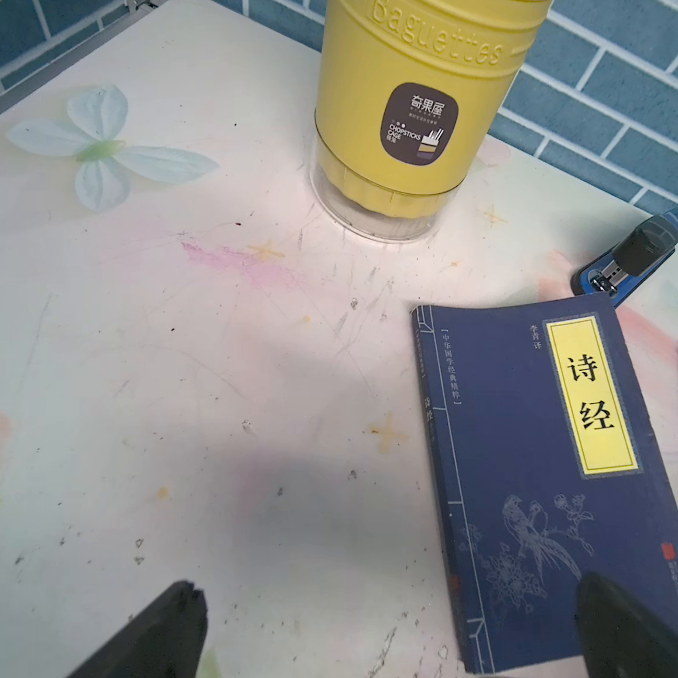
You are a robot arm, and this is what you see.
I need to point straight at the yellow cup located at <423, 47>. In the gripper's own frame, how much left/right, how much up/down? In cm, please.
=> It's 1.5 cm to the right and 12.7 cm up in the gripper's frame.
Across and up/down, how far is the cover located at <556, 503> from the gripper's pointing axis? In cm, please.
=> The in-plane displacement from the gripper axis to the cover located at <556, 503> amounts to 9.1 cm to the right and 7.4 cm down.
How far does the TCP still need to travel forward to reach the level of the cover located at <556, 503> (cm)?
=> 9.6 cm.
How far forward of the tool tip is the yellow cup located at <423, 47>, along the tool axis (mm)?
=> 161 mm in the pointing direction.
